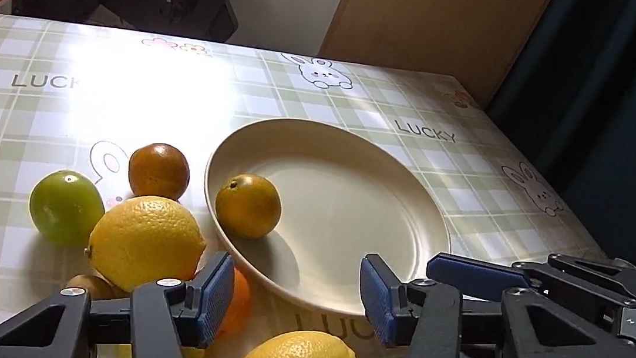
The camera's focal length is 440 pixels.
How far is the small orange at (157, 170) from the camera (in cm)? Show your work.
Physical size ≈ 4.1 cm
Endpoints: (128, 168), (189, 173)
Size in pixels = √((189 − 128)² + (173 − 168)²) = 61 px
Depth = focal length × physical size ÷ size in pixels = 440 × 4.1 ÷ 61 = 29.6 cm
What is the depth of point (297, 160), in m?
0.376
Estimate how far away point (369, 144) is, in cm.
39.4
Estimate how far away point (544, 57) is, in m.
0.624
